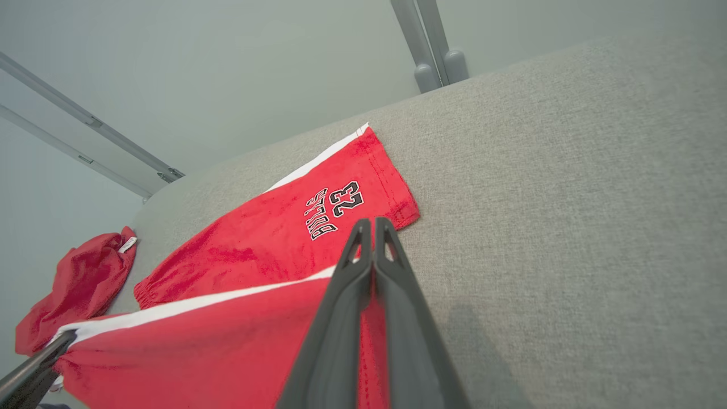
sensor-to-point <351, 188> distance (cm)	27.2
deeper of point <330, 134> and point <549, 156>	point <330, 134>
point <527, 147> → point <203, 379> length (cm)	28.7
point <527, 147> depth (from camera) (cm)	21.4
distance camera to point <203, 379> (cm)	18.7
